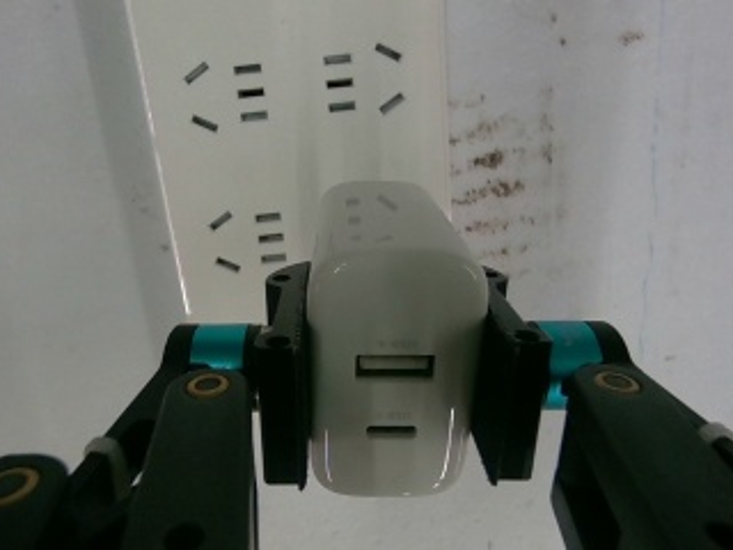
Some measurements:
camera-to-white USB charger @ <399, 370> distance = 8.8 centimetres
the spot at pixel <649, 166> depth value = 18.5 centimetres
depth separation the spot at pixel <328, 470> to the spot at pixel <688, 342> = 11.4 centimetres
